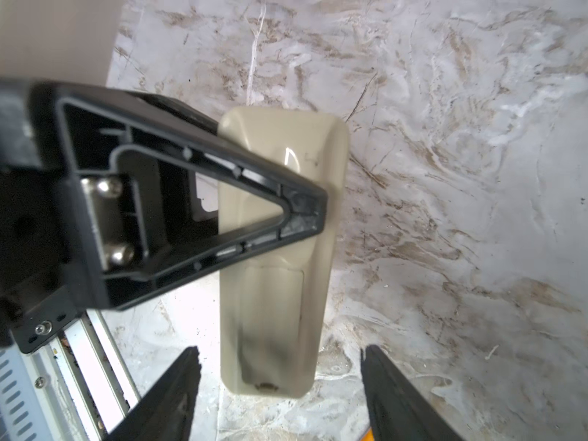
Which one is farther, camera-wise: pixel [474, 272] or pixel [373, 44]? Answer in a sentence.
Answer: Pixel [373, 44] is more distant.
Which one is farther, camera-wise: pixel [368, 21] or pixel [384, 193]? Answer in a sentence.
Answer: Pixel [368, 21] is more distant.
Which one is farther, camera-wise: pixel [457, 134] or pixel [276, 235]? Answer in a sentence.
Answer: Pixel [457, 134] is more distant.
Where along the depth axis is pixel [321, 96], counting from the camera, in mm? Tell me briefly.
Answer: Looks like 306mm.
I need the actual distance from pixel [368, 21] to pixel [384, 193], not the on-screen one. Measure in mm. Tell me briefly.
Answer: About 220mm, straight-line.
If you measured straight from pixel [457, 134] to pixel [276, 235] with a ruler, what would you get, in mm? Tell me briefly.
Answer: Somewhere around 299mm.
